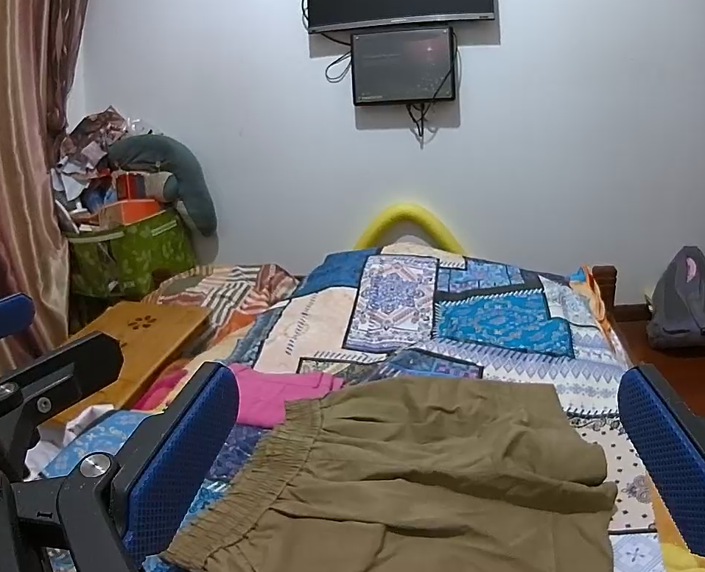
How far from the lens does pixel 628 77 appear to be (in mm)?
1404

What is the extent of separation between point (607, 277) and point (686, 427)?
1215 mm

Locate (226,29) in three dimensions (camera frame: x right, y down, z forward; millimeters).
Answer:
(-602, -1108, 1737)

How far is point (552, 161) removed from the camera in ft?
5.31

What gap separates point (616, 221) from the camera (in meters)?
1.64

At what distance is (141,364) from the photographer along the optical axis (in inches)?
35.90

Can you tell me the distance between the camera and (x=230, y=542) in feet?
1.11

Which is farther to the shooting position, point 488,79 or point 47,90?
point 47,90

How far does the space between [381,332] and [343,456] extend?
0.44m

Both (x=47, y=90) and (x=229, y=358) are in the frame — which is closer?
(x=229, y=358)

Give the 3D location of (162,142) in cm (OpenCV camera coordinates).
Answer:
(-86.9, -61.0, 184.0)

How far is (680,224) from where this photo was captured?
156.2cm

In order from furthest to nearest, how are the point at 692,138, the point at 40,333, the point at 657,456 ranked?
the point at 40,333, the point at 692,138, the point at 657,456

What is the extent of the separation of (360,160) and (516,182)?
2.092 ft

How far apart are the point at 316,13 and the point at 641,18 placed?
4.313 ft

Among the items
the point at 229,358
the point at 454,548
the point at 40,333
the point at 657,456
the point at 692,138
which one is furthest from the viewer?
the point at 40,333

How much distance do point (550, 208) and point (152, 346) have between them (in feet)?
4.97

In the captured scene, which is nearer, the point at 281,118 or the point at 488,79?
the point at 488,79

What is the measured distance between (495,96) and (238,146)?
3.668 ft

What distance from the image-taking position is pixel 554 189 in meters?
1.66

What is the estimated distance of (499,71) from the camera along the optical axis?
1538mm

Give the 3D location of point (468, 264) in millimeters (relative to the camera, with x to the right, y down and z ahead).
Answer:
(278, -50, 1066)

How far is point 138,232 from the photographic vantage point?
1725mm
